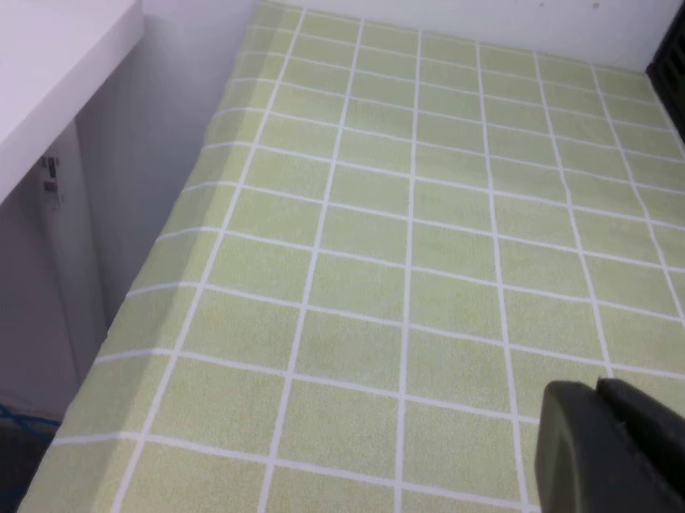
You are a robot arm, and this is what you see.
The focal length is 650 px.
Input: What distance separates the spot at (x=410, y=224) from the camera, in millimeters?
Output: It's about 360 millimeters away.
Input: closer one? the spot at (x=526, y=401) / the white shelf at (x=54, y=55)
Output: The spot at (x=526, y=401) is closer to the camera.
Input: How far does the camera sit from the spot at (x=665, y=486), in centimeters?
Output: Close to 8.1 centimeters.
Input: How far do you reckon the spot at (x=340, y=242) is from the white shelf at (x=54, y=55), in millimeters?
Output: About 235 millimeters, straight-line.
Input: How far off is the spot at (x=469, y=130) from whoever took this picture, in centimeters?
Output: Its depth is about 44.4 centimeters.
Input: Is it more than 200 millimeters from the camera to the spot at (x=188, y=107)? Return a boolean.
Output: true
